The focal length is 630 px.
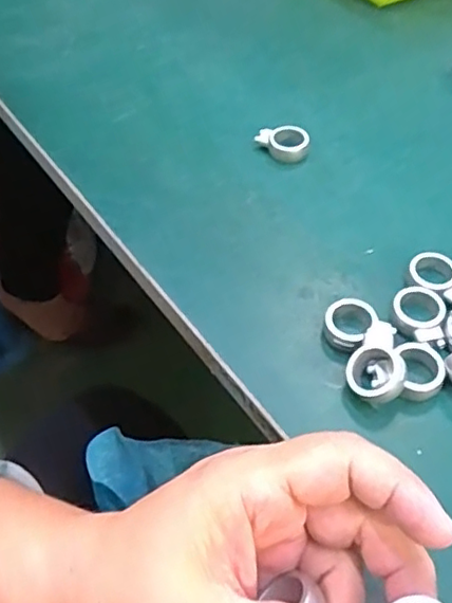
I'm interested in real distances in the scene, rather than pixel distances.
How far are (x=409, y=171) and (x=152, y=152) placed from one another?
164 mm

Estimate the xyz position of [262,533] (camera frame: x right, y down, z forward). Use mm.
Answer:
(12, 72, 199)

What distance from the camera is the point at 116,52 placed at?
47.5 centimetres

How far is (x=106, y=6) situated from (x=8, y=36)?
0.09 m

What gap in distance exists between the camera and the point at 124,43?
1.593ft

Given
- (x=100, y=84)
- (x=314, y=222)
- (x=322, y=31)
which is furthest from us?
(x=322, y=31)

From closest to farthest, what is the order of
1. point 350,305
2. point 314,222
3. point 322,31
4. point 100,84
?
point 350,305, point 314,222, point 100,84, point 322,31

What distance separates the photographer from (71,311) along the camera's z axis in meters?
1.16

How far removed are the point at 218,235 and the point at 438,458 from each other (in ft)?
0.54

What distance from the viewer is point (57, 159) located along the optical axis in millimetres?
393

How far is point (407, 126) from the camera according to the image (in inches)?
16.51

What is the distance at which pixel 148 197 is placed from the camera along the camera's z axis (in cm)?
37.4

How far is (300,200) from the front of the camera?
0.37 metres

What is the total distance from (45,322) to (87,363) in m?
0.11

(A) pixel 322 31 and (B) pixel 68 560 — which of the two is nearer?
(B) pixel 68 560

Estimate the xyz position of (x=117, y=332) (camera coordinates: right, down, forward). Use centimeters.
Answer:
(-19.9, 5.6, 117.9)

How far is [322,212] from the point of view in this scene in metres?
0.36

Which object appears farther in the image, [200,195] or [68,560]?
[200,195]

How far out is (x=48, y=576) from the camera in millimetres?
209

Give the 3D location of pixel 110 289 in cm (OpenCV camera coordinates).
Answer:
(-21.0, -2.4, 116.3)

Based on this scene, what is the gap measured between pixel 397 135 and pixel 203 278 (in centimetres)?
18.1

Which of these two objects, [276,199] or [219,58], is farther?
[219,58]

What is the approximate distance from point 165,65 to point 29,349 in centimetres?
79.6
